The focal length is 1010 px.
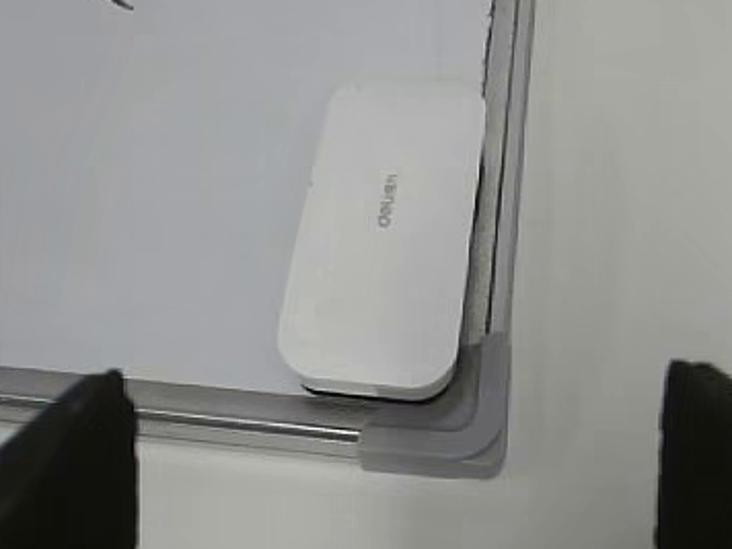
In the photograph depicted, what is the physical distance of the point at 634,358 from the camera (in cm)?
36.4

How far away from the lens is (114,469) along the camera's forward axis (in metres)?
0.11

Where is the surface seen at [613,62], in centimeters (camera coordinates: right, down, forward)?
(11.0, -9.4, 44.0)

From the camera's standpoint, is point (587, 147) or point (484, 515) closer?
point (484, 515)

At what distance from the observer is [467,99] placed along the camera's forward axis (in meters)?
0.39

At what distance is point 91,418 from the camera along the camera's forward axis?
10.5 centimetres

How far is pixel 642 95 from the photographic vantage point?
0.43 metres

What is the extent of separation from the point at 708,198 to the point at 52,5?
0.31 m

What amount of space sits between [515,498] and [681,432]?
0.786 ft

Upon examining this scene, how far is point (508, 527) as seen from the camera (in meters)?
0.34

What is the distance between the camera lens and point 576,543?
0.33m

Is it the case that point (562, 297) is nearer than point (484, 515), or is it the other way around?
point (484, 515)

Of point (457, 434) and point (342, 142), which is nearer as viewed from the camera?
point (457, 434)

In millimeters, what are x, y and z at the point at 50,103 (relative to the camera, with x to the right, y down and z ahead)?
(-139, -75, 447)

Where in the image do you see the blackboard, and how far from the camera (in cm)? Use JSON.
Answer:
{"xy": [513, 81], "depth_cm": 43.3}

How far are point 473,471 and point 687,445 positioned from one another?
241 millimetres

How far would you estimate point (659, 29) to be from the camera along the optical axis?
0.45 m

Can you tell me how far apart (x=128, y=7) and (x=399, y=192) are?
19.0 centimetres
